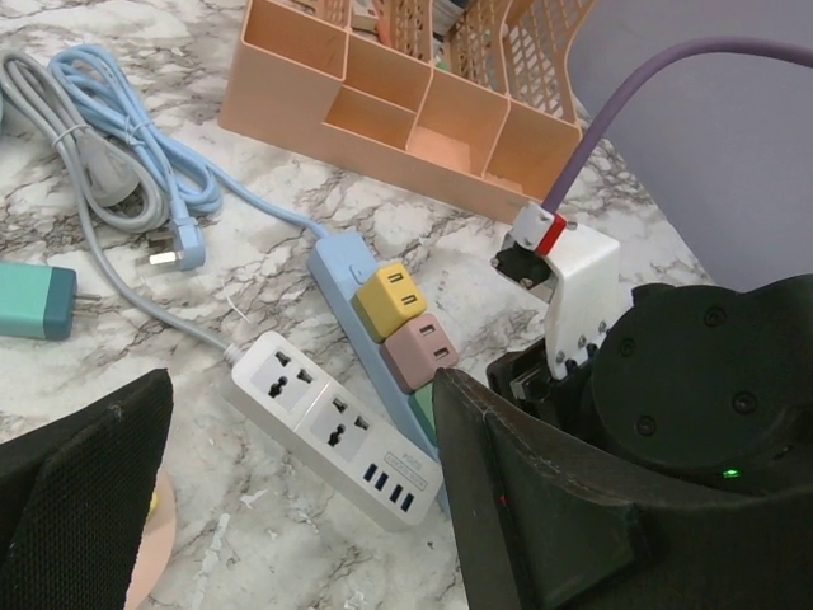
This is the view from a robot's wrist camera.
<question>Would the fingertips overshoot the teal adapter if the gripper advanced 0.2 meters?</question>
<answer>Yes.</answer>
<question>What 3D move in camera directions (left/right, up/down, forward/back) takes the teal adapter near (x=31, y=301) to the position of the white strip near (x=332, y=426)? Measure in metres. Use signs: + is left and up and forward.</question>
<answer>[-0.180, -0.081, +0.032]</answer>
